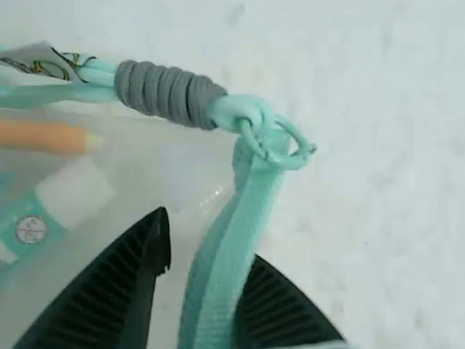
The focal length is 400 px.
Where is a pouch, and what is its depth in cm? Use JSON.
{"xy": [216, 282], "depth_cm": 10.5}
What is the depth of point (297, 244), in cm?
16.0
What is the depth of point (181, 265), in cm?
16.0
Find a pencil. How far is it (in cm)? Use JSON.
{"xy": [3, 130], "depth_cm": 15.6}
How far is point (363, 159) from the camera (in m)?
0.163
